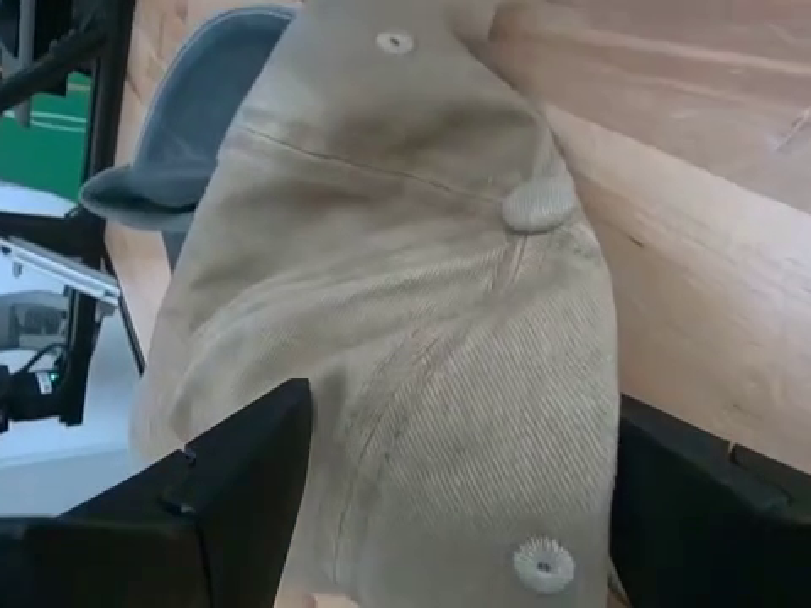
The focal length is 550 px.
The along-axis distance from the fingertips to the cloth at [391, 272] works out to 27 millimeters.
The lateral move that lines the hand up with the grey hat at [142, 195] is 141 millimeters to the left.
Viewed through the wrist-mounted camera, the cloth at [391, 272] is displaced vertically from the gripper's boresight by 18 millimeters up.
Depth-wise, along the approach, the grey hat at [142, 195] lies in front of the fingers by 188 millimeters.
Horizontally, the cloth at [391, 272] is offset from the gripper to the left.
